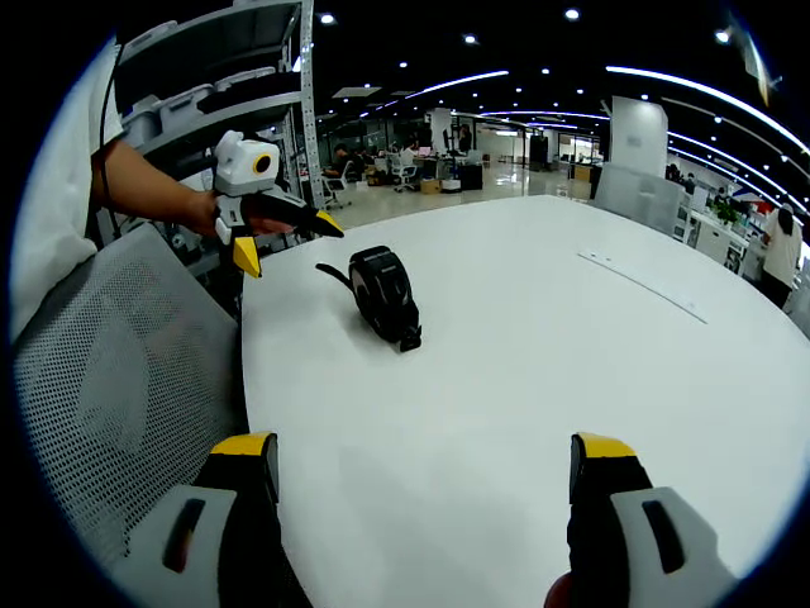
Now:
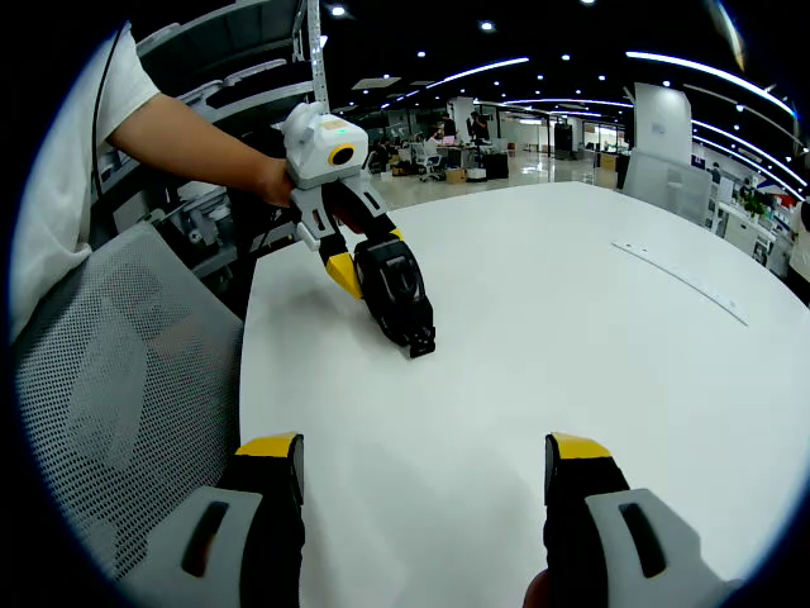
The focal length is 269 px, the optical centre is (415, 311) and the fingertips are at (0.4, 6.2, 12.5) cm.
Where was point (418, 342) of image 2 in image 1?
[407, 338]
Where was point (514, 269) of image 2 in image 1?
[488, 278]
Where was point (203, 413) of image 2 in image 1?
[205, 408]
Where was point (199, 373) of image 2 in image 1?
[199, 370]
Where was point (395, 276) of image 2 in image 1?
[389, 283]
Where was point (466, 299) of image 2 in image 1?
[447, 304]
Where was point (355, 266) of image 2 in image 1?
[350, 273]
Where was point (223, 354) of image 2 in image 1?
[222, 353]
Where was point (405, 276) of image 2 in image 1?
[397, 283]
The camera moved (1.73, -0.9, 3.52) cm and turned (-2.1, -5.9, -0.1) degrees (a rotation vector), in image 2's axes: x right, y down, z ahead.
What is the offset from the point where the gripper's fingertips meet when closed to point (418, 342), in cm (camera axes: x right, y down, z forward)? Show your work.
In image 1: (407, 338)
Lens distortion: small
Without the rotation = (407, 338) rotated by (2.1, 5.9, 0.1) degrees = (435, 328)
Shift in x = 435 - 418 = 17 px
Pixels from centre = 435 - 415 = 20 px
Depth = (focal length * move right - pixels from centre * move ahead) / shift = (269 * 1.73 - 20 * 3.52) / 17 = (465.37 - 70.4) / 17 = 394.97 / 17 = 23.2 cm
Right of the camera = (x - centre x) * depth / focal length = (418 - 415) * 23.2 / 269 = 0.3 cm
Down from the camera = (y - centre y) * depth / focal length = (342 - 311) * 23.2 / 269 = 2.7 cm
From the fingertips = (right, down, depth) - fingertips = (0.3, 2.7, 23.2) - (0.4, 6.2, 12.5) = (-0.1, -3.5, 10.7) cm
Between the fingers? no
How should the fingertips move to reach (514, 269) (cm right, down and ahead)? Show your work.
In image 1: (488, 278)
Lens distortion: small
Without the rotation = (488, 278) rotated by (2.1, 5.9, 0.1) degrees = (519, 267)
Shift in x = 519 - 514 = 5 px, too small to triangulate
Depth ≈ 32.9 cm
Right of the camera ≈ 12.8 cm
Down from the camera ≈ -5.4 cm
From the fingertips = (right, down, depth) - fingertips = (12.8, -5.4, 32.9) - (0.4, 6.2, 12.5) = (12.4, -11.6, 20.4) cm
Between the fingers? no
